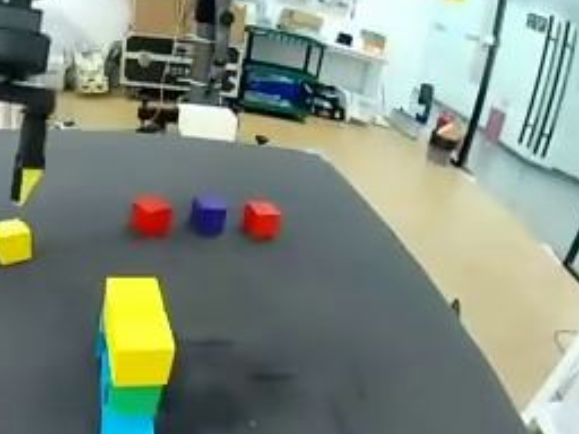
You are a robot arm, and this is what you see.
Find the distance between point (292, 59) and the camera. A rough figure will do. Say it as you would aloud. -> four hundred sixty-two centimetres
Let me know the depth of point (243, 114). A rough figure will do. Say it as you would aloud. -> four hundred fourteen centimetres
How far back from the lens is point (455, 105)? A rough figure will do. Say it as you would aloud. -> four hundred eighty-four centimetres
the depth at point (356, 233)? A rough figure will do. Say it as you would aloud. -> sixty-three centimetres
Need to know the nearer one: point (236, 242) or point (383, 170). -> point (236, 242)
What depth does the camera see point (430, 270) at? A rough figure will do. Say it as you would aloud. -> two hundred forty-seven centimetres
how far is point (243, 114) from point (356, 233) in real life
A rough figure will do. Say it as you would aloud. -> three hundred sixty-five centimetres
